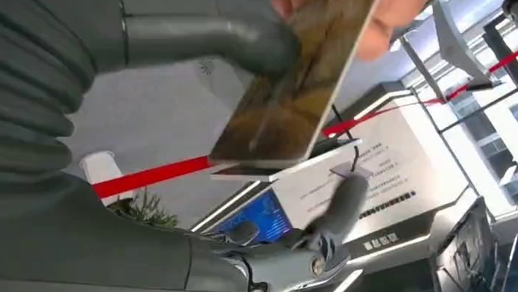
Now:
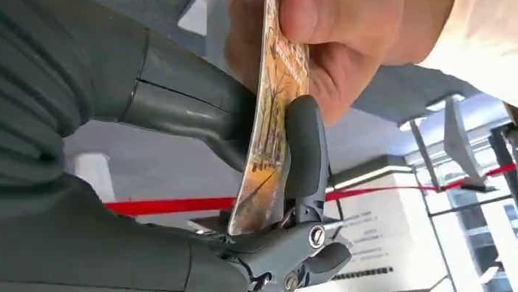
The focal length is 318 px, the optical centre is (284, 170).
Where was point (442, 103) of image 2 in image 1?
[429, 8]
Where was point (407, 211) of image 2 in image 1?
[416, 132]
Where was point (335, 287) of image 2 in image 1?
[364, 225]
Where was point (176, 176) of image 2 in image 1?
[183, 156]
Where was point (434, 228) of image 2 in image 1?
[446, 143]
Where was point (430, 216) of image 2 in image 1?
[439, 132]
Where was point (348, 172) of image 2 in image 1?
[349, 111]
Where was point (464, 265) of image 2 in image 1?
[482, 174]
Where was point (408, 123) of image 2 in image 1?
[398, 41]
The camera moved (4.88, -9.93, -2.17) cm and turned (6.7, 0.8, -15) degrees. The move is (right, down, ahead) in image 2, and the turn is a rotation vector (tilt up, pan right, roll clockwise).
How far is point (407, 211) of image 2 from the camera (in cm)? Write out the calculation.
In image 1: (416, 132)
Lens distortion: small
With the camera's turn undone = (416, 132) rotated by (-6.7, -0.8, 15) degrees = (411, 204)
Parallax in y = 204 − 211 = -7 px, too small to triangulate
Estimated depth ≈ 457.5 cm
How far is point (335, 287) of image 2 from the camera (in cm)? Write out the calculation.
In image 1: (364, 225)
Lens distortion: small
With the camera's turn undone = (364, 225) rotated by (-6.7, -0.8, 15) degrees = (339, 283)
Parallax in x = 339 − 335 = 4 px, too small to triangulate
Estimated depth ≈ 498.7 cm
